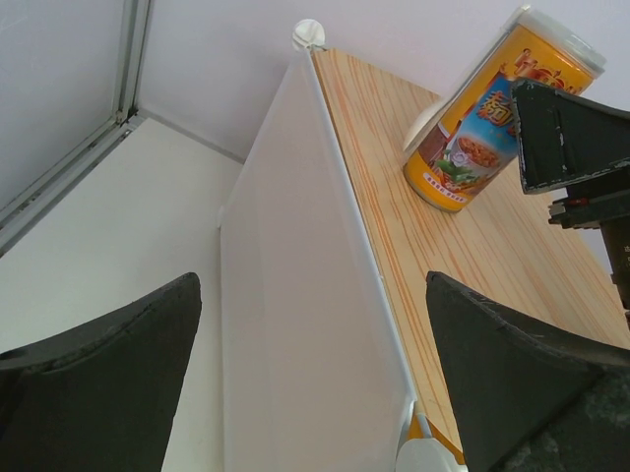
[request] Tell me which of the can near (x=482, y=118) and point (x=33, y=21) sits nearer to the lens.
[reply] can near (x=482, y=118)
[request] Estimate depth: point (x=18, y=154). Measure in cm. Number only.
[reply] 49.2
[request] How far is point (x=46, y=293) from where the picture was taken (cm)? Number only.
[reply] 42.9
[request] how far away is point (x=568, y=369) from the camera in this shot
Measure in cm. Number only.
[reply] 6.4
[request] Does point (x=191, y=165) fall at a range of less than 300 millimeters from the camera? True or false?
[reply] False.
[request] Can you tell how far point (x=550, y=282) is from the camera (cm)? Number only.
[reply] 31.8
